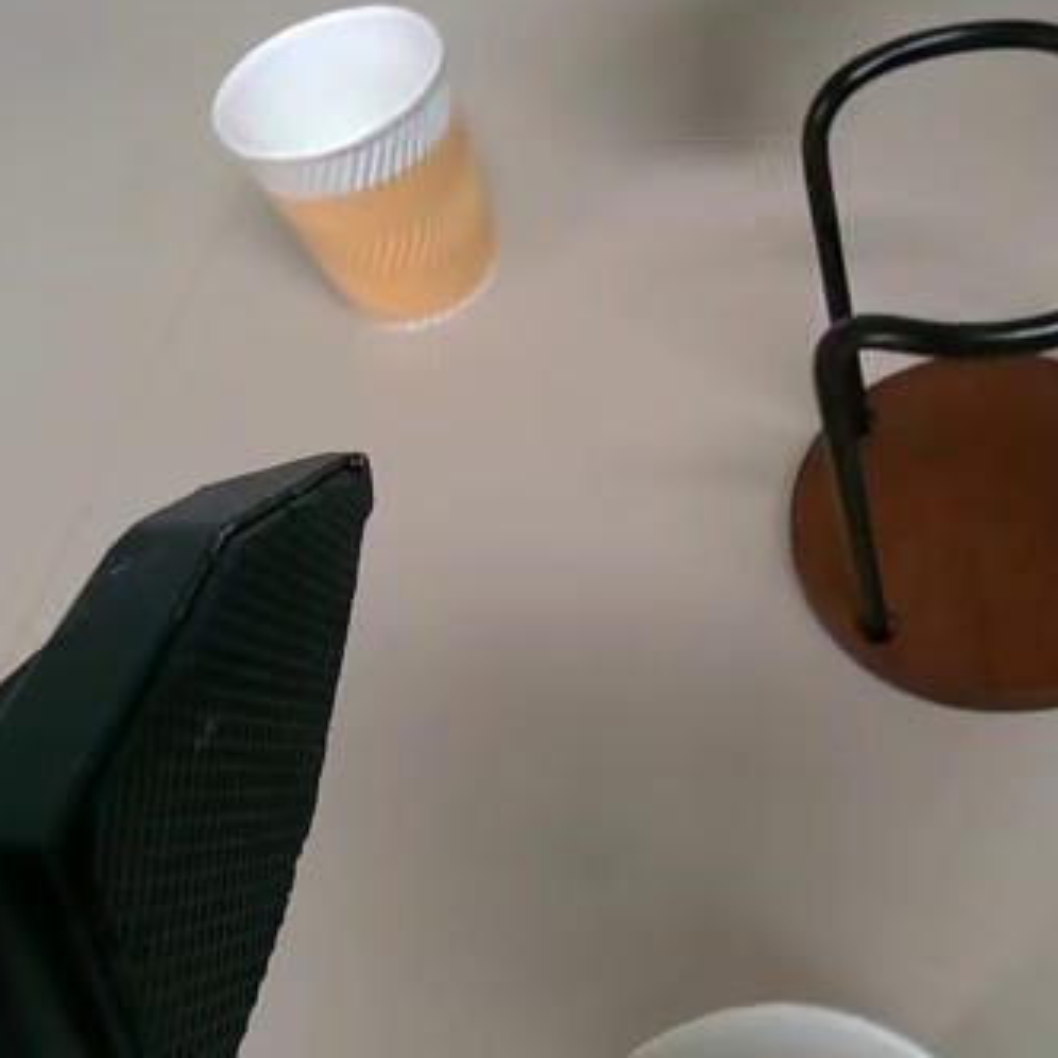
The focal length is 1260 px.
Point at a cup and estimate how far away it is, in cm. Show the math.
Location: (339, 116)
Opposite edges: (286, 29), (482, 284)
Span in the image = sqrt((482 - 286)^2 + (284 - 29)^2) = 322 px
Physical span ≈ 10.0 cm
Distance = focal length * physical span / span in the image = 1260 * 10.0 / 322 = 39.1 cm
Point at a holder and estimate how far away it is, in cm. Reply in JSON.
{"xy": [1030, 600], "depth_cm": 30.0}
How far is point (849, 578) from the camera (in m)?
0.31
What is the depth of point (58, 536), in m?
0.40
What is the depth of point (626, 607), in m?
0.33
